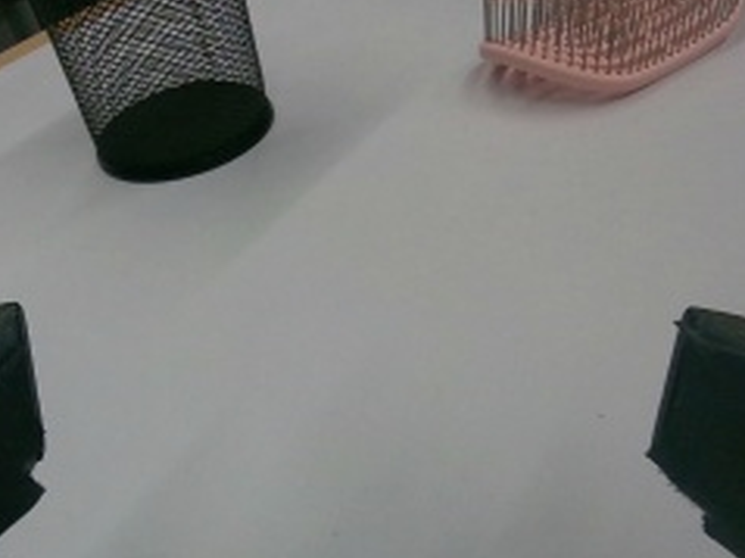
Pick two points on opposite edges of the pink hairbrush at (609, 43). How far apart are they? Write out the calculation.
Actual size: about 9.4 cm
Edge pixels: (481, 43), (715, 43)
Size in pixels = 715 - 481 = 234 px
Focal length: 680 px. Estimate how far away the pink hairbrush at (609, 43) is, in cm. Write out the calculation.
Depth = focal length * actual size / size in pixels = 680 * 9.4 / 234 = 27.3 cm
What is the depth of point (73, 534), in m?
0.163
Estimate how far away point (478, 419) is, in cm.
16.7
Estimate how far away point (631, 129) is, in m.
0.249
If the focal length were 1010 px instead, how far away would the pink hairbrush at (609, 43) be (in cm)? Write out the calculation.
Depth = focal length * actual size / size in pixels = 1010 * 9.4 / 234 = 40.6 cm
